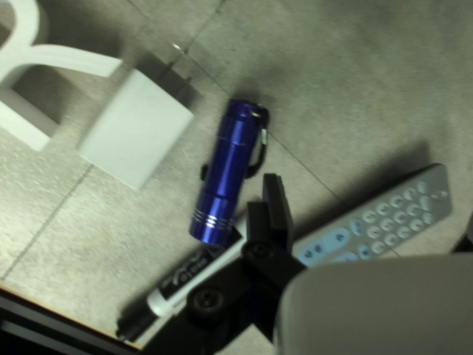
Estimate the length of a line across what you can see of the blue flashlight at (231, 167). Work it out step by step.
Physical size ≈ 8.7 cm
Edge pixels: (203, 241), (256, 104)
Size in the image = √((256 − 203)² + (241 − 104)²) = 147 px
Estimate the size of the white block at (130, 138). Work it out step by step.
Physical size ≈ 5.1 cm
Edge pixels: (107, 171), (164, 91)
Size in the image = √((164 − 107)² + (171 − 91)²) = 98 px
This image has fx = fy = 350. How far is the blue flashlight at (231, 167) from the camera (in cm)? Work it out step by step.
Depth = focal length × physical size / size in the image = 350 × 8.7 / 147 = 20.7 cm
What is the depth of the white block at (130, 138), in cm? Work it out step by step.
Depth = focal length × physical size / size in the image = 350 × 5.1 / 98 = 18.2 cm
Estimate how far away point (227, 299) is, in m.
0.097
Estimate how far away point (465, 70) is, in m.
0.283
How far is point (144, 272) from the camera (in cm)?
23.1
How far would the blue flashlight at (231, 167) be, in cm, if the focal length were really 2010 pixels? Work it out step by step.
Depth = focal length × physical size / size in the image = 2010 × 8.7 / 147 = 119.0 cm
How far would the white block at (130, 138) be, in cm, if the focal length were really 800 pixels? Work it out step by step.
Depth = focal length × physical size / size in the image = 800 × 5.1 / 98 = 41.6 cm
